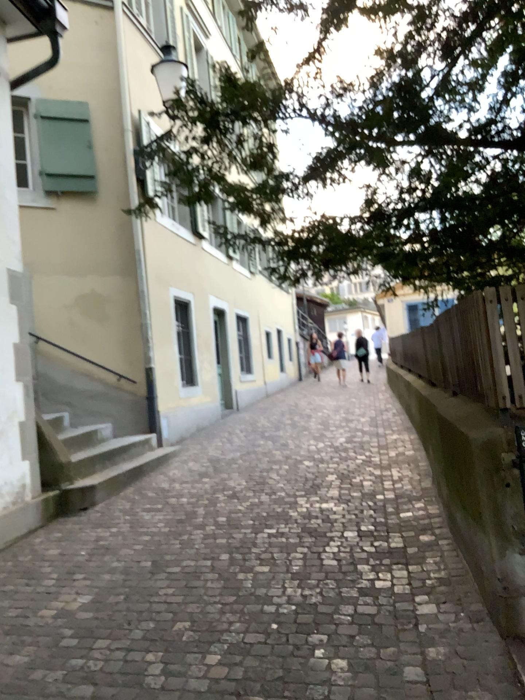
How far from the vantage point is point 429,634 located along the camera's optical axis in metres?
2.69

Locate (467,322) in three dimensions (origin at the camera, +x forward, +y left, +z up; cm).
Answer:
(299, -105, 10)

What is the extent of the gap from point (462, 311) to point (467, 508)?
978 millimetres

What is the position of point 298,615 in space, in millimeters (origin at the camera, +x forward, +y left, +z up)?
(2998, -188, -1396)

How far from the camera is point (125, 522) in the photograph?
182 inches

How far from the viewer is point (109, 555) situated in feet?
13.1

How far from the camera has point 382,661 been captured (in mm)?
2539

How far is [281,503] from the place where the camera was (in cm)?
491

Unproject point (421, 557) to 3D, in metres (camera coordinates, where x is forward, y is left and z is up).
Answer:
(3.53, -0.96, -1.30)

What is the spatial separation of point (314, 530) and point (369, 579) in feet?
2.95

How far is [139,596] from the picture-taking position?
11.0 ft

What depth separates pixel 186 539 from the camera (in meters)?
4.20

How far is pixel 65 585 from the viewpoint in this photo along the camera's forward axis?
11.7 ft

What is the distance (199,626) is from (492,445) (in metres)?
1.69

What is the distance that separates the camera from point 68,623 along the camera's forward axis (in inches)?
122
